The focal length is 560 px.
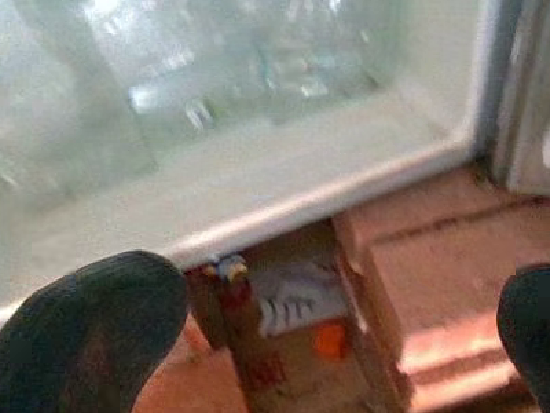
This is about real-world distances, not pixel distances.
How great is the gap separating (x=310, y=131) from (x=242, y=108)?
0.061m

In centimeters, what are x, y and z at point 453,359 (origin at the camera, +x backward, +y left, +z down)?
(-45.4, -14.8, 12.7)

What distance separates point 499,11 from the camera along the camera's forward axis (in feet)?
1.283

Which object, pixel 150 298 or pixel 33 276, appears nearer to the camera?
pixel 150 298

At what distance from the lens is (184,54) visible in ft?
1.450

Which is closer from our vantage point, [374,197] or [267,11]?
[267,11]

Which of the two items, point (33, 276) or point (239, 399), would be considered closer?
point (33, 276)

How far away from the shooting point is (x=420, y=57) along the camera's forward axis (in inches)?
19.08

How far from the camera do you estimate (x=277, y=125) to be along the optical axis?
505mm

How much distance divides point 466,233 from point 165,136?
10.50 inches

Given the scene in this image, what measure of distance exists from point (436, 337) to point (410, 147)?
158mm

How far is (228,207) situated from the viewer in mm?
451

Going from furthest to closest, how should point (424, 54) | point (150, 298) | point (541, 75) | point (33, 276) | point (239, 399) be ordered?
1. point (239, 399)
2. point (424, 54)
3. point (33, 276)
4. point (541, 75)
5. point (150, 298)

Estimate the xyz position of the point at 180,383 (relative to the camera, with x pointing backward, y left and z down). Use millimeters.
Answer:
(-558, 95, 178)

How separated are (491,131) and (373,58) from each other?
0.122m

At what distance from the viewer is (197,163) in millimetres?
487

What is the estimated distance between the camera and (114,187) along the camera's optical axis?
478mm

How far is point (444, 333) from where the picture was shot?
425 mm

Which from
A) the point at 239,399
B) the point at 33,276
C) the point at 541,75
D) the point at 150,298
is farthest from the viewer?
the point at 239,399

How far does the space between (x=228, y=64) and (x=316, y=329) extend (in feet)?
1.095

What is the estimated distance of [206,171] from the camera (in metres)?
0.479

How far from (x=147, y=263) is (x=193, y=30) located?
0.368 meters

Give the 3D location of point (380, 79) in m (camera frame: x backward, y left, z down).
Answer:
(-0.522, -0.096, -0.115)
